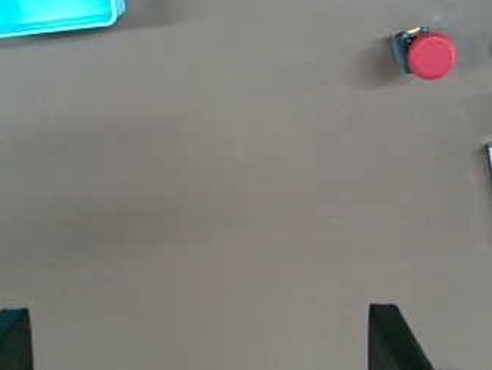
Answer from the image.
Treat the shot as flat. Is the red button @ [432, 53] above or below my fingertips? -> Above.
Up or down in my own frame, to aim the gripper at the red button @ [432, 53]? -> Up.
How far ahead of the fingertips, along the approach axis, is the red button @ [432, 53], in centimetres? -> 31.2 cm.
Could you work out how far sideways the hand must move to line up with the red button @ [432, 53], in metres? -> Right: 0.169 m.
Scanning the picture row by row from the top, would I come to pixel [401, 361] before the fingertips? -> No.
